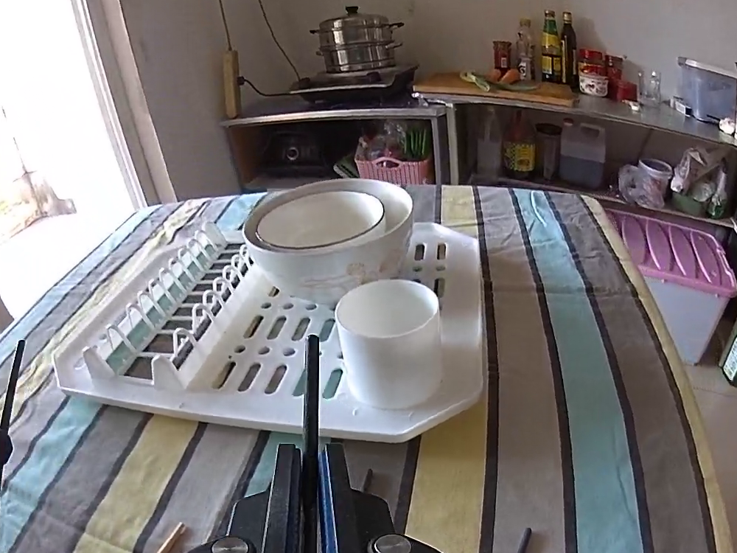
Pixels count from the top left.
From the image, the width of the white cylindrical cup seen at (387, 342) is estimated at 64 millimetres.
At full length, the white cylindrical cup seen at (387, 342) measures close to 91 millimetres.
